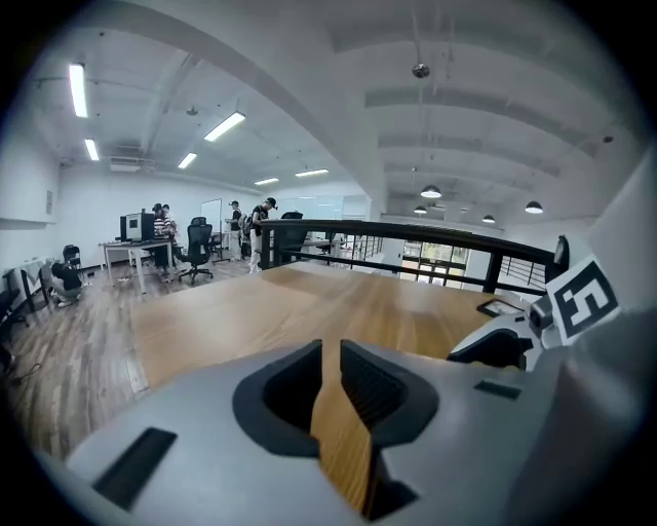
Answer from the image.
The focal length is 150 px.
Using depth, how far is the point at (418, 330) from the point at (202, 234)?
Roughly 3.248m in a straight line.

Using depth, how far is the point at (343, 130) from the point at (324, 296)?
Roughly 2.388m in a straight line.

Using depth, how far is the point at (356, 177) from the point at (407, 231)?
Roughly 2.720m in a straight line.

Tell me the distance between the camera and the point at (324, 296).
Around 0.468m.

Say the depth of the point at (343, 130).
Roughly 1.775m from the viewpoint.

